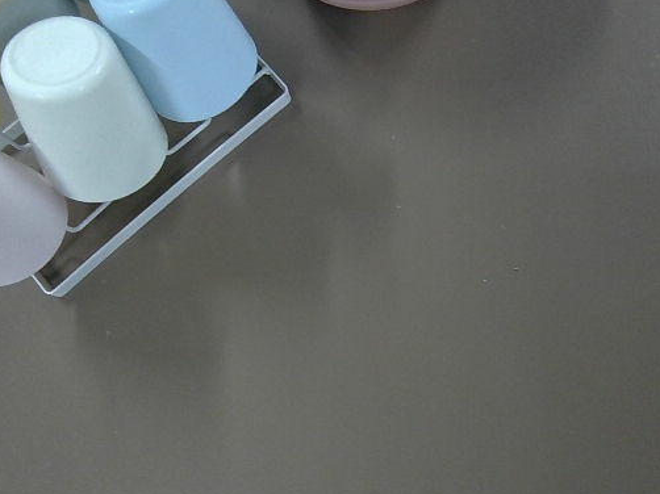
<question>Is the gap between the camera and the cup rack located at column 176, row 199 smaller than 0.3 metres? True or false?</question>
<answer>False.</answer>
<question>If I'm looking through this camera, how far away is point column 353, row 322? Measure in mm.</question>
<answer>410 millimetres.</answer>
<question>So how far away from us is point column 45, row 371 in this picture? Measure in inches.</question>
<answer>16.4 inches.</answer>
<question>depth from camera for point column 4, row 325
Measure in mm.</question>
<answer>425 millimetres.</answer>
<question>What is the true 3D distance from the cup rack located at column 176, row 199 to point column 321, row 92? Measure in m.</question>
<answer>0.130 metres.</answer>
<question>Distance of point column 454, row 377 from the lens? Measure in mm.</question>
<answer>398 millimetres.</answer>
